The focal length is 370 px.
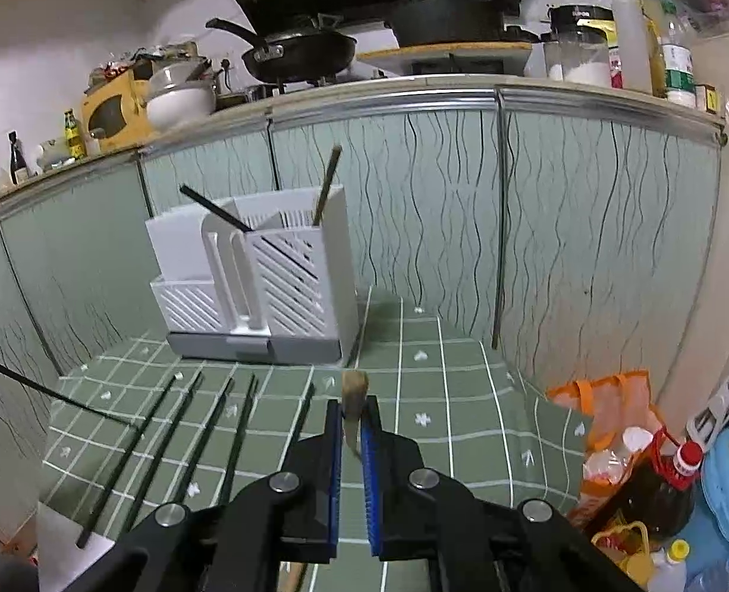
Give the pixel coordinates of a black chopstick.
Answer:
(52, 393)

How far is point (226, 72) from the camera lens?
121.2 centimetres

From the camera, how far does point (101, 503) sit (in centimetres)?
23.4

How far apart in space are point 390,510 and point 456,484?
0.017m

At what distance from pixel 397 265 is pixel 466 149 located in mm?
268

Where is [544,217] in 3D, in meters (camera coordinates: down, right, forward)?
(-0.138, 0.310, 0.566)

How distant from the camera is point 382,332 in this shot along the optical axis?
460 millimetres

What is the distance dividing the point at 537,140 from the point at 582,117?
94mm

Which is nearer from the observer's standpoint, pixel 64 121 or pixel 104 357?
pixel 104 357

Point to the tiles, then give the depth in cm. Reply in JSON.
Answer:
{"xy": [184, 438], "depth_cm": 31.3}

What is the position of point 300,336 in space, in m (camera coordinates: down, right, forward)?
(0.043, -0.069, 0.389)

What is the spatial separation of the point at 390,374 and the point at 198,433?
21.1 centimetres

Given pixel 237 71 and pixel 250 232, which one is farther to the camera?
pixel 237 71

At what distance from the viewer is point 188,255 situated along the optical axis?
15.31 inches

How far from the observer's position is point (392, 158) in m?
0.632

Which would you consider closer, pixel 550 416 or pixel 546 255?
pixel 550 416

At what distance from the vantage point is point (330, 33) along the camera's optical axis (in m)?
0.772

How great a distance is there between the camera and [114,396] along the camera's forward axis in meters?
0.373

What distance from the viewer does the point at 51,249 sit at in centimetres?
61.6
